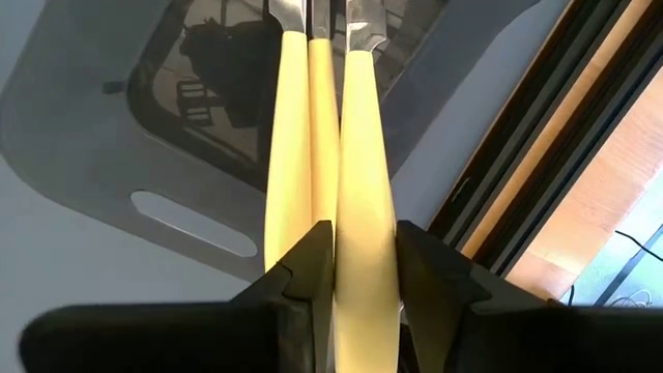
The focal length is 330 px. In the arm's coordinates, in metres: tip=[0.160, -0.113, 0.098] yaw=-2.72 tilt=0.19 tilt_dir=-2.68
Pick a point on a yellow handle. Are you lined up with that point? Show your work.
Yellow handle: pixel (365, 233)
Where the gripper would land: (361, 244)
Error right in the image ≈ -0.001 m
Error up in the image ≈ 0.009 m
Image right, in the arm's axes = (cos(yaw), sin(yaw)) = (cos(-2.72), sin(-2.72)) = (-0.912, -0.409)
Image up, in the arm's axes = (-sin(yaw), cos(yaw)) = (0.409, -0.912)
Move = error right × image right + error up × image up = -0.001 × (-0.912, -0.409) + 0.009 × (0.409, -0.912) = (0.005, -0.008) m
Target = tip + move = (0.160, -0.113) + (0.005, -0.008) = (0.165, -0.121) m
Length of the move = √(0.005² + (-0.008)²) = 0.009 m
Lined up (within 0.02 m)? 0.009 < 0.02, so yes
